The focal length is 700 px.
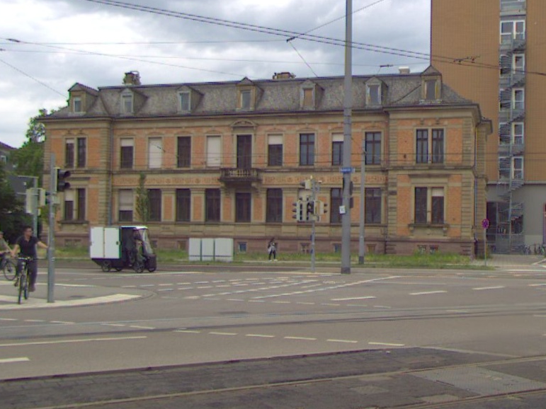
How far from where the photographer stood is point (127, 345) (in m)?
9.25

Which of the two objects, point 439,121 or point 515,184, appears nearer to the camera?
point 439,121

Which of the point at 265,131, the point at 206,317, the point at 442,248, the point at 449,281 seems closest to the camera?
the point at 206,317

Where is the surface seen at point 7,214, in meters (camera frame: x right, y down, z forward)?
(-25.12, 0.92, 68.42)

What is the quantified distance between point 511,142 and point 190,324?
221 ft

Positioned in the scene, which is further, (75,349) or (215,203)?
(215,203)

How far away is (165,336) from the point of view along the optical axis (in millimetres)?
10390

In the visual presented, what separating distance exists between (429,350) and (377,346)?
2.32ft

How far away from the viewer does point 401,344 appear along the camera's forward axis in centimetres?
924

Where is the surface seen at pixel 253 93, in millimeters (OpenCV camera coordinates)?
(-1476, -8646, 56938)

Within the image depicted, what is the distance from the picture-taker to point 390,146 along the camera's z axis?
2022 inches

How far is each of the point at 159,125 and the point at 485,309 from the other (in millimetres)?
46548

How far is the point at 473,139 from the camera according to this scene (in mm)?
56108

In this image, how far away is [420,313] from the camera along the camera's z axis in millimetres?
13627

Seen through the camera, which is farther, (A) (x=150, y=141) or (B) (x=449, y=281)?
(A) (x=150, y=141)

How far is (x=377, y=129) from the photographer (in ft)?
172

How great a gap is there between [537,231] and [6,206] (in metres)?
55.2

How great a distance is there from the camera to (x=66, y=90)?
2376 inches

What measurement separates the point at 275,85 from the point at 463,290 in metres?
40.5

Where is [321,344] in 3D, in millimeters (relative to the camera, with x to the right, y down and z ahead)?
(653, 1798, 9246)

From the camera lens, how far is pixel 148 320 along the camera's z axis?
12.1 meters

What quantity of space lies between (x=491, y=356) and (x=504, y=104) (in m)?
71.6

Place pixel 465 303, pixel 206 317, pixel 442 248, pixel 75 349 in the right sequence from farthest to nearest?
pixel 442 248, pixel 465 303, pixel 206 317, pixel 75 349
